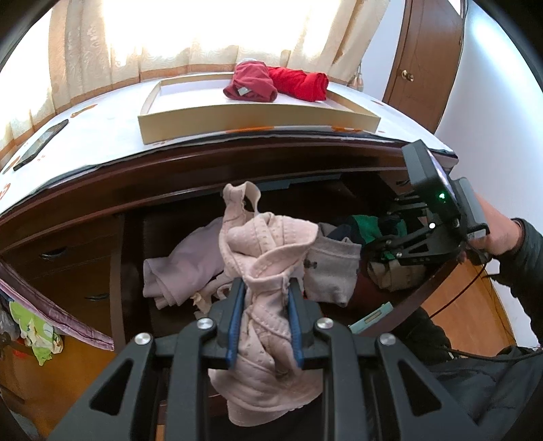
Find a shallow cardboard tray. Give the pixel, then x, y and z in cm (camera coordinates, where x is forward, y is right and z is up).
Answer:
(258, 119), at (17.5, -0.7, 10.7)

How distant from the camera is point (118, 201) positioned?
6.37 inches

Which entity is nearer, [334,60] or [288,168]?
[288,168]

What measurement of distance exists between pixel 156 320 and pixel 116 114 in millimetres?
295

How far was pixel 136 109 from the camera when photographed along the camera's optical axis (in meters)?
0.225

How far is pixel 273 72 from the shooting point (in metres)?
0.300

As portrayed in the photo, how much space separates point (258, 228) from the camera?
0.131 meters

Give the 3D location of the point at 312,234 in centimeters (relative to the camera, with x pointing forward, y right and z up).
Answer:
(13.2, 3.0, -0.1)

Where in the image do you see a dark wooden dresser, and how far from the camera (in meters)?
[204,190], 0.200 meters

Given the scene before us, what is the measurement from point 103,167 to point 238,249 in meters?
0.138

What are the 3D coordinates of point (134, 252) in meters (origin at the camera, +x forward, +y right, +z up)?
(0.206, -0.151, -0.022)

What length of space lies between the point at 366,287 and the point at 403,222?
0.117 metres

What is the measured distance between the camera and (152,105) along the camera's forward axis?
0.701 feet

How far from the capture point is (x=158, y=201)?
0.623ft

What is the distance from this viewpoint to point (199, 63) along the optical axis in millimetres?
437

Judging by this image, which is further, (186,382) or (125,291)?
(125,291)

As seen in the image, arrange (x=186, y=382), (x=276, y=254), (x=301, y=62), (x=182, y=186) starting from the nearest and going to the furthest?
1. (x=186, y=382)
2. (x=276, y=254)
3. (x=182, y=186)
4. (x=301, y=62)

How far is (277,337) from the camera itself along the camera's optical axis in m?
0.096

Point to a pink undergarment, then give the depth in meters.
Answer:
(268, 244), 0.127 meters

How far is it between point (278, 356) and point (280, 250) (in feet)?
0.195
